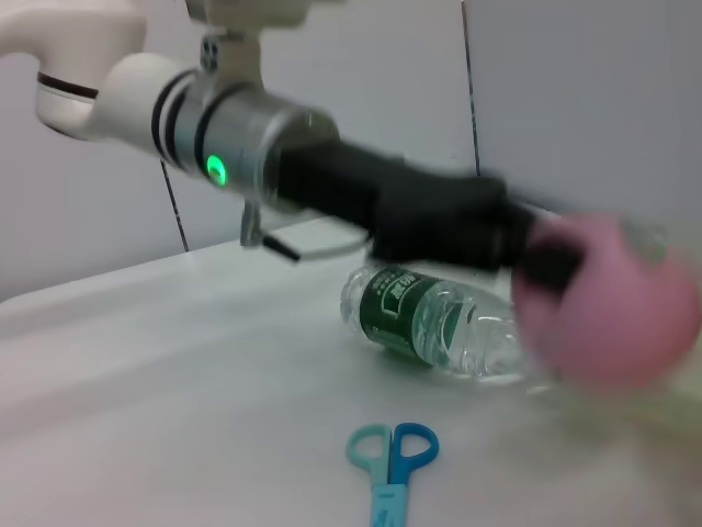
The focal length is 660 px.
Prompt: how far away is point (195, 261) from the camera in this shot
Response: roughly 77.5 cm

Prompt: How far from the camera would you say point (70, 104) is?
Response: roughly 42.9 cm

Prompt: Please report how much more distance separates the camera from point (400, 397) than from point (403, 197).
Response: roughly 11.1 cm

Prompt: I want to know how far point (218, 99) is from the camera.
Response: roughly 38.1 cm

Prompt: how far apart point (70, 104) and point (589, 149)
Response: roughly 49.4 cm

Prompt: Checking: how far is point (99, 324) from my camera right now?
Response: roughly 64.1 cm

